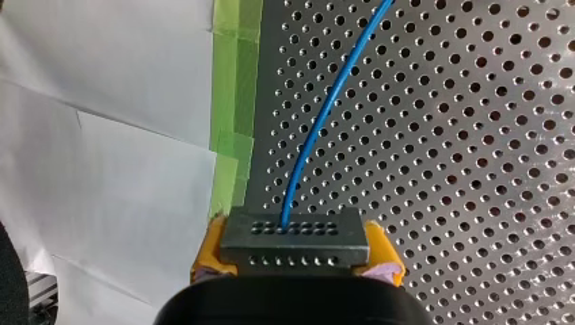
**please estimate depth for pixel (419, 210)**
about 14.9 inches

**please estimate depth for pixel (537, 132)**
about 12.9 inches

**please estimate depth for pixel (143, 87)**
about 17.9 inches

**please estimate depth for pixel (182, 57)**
about 16.7 inches

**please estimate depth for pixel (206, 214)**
about 18.5 inches

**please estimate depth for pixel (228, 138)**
about 16.9 inches

